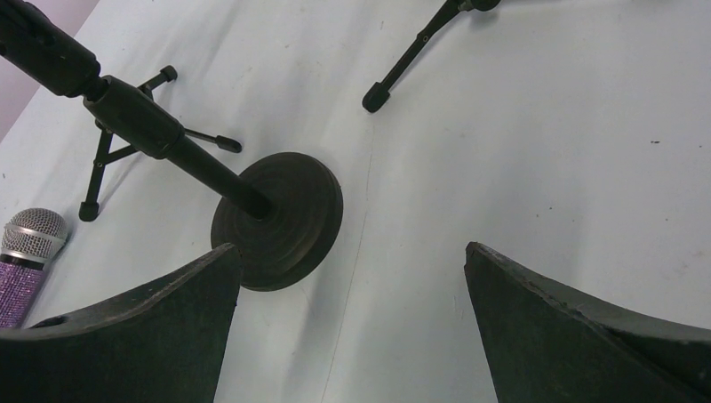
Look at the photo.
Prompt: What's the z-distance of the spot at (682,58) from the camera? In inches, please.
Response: Somewhere near 9 in.

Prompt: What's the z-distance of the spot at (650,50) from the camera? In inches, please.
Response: Somewhere near 9 in.

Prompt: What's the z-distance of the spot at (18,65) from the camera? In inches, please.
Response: Somewhere near 6 in.

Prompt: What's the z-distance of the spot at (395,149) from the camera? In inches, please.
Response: Somewhere near 11 in.

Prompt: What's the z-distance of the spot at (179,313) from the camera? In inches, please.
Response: Somewhere near 4 in.

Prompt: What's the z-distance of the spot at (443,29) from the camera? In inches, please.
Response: Somewhere near 12 in.

